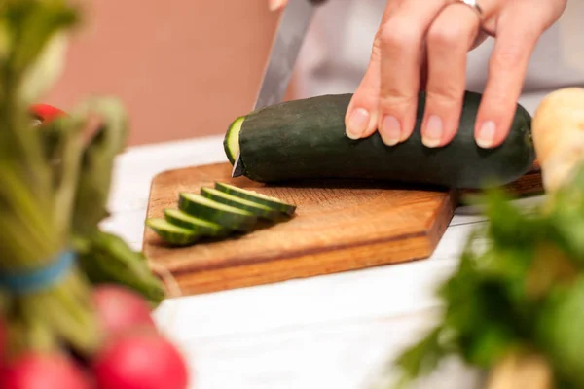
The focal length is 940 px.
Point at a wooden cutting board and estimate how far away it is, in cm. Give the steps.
Pixel: (310, 233)
Edges: (143, 245), (540, 190)
Apparent span = √((540 - 143)² + (245 - 190)²) = 401 px
Actual span ≈ 24.0 cm
Depth = focal length · actual span / apparent span = 940 · 24.0 / 401 = 56.3 cm
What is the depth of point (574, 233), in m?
0.375
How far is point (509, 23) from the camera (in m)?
0.581
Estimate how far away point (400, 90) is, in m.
0.583
